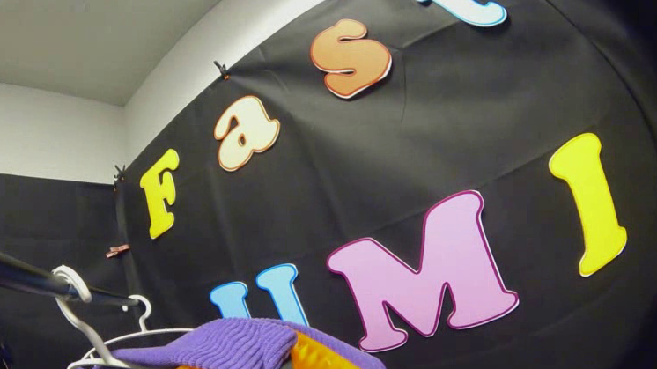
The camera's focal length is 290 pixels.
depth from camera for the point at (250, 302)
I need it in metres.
0.632
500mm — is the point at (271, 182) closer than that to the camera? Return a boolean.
false
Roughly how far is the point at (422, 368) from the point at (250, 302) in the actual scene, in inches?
17.9
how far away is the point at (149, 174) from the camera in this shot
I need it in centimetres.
93.3
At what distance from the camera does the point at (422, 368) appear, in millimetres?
429
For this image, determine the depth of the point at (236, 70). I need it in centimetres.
82.8
